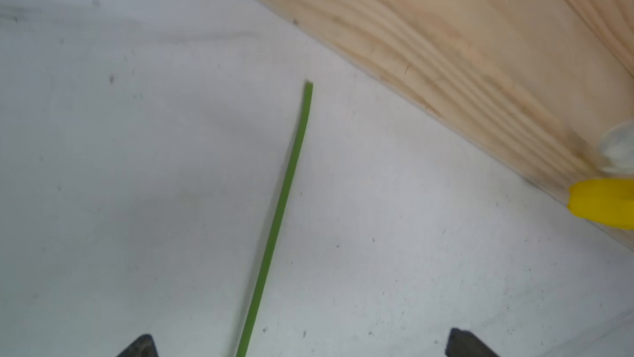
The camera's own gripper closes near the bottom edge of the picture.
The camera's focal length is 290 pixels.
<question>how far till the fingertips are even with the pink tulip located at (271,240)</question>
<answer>Approximately 72 mm.</answer>
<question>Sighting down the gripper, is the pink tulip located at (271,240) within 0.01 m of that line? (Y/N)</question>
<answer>N.</answer>
